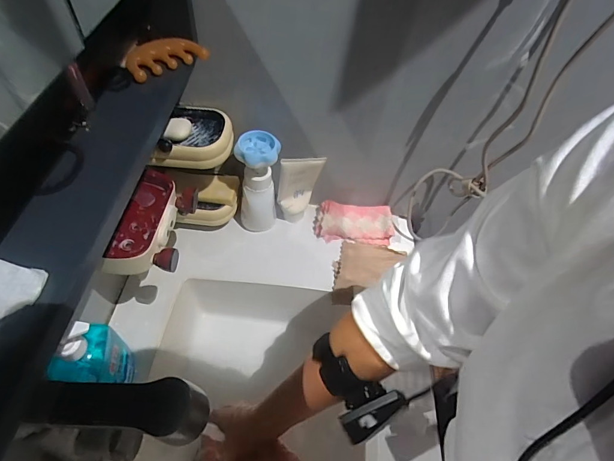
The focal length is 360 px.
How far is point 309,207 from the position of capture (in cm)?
73.5

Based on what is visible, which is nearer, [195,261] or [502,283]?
[502,283]

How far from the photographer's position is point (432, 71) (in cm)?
51.1

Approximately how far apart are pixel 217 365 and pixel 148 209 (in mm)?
314

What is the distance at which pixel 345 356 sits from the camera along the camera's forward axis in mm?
391

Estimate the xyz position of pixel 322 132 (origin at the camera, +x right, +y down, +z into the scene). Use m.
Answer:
(0.025, -0.160, 0.601)

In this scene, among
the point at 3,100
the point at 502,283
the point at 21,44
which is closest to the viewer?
the point at 502,283

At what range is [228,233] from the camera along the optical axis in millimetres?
691

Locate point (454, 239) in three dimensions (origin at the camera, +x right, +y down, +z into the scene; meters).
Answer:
(0.142, 0.009, 0.358)

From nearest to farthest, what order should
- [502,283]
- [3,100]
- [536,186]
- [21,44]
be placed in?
[536,186] < [502,283] < [21,44] < [3,100]

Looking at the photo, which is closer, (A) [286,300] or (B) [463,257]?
(B) [463,257]

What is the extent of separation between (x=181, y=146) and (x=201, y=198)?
13.7 cm

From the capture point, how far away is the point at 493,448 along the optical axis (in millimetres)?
335

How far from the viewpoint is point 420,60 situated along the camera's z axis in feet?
1.637

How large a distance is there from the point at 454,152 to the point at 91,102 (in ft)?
1.750

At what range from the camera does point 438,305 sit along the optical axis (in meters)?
0.312

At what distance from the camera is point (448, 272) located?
11.99 inches

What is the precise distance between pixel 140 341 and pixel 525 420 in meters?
0.494

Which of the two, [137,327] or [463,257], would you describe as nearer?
[463,257]

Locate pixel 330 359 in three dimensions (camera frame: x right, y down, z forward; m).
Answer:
(0.024, 0.139, 0.393)

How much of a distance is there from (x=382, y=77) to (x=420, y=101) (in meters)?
0.071

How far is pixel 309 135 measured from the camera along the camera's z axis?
0.608m

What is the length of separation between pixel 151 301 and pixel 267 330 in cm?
21.7
